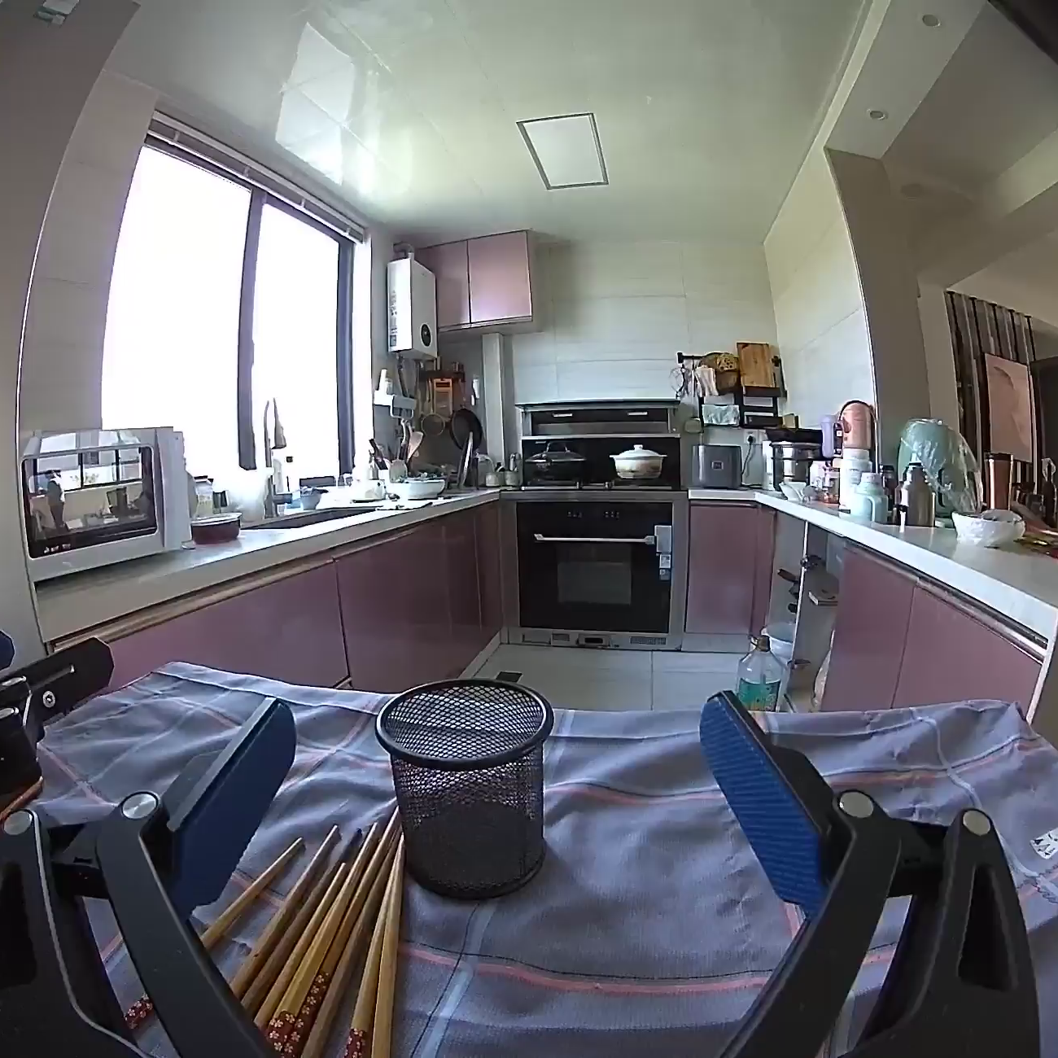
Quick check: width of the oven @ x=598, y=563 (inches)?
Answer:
33.0 in
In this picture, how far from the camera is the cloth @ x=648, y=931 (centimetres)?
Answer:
19.0 cm
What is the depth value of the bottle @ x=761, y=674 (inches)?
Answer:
61.6 in
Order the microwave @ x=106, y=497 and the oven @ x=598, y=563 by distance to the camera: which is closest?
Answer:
the microwave
